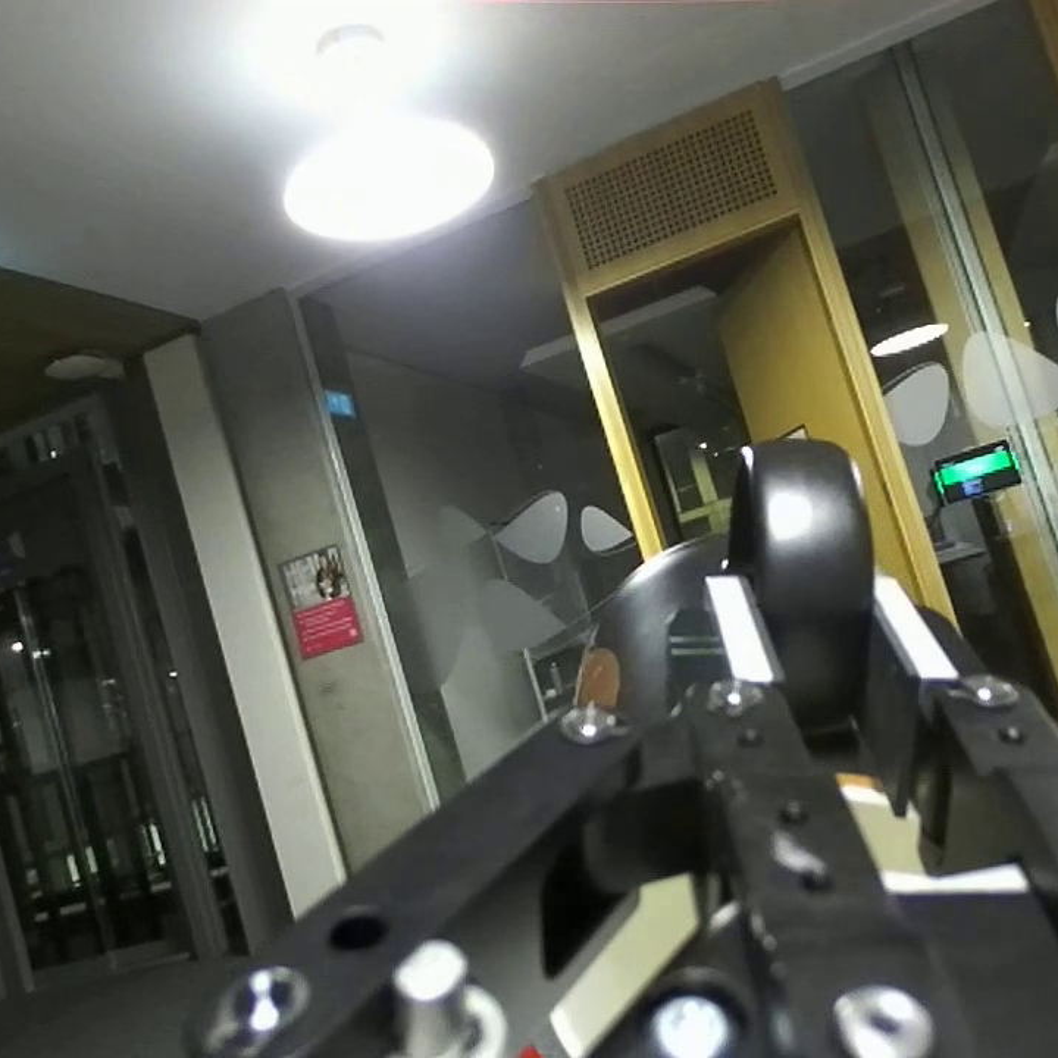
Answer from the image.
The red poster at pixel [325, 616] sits 433 centimeters from the camera.
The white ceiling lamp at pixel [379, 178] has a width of 59 centimeters.
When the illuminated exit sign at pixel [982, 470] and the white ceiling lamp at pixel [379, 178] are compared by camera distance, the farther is the illuminated exit sign.
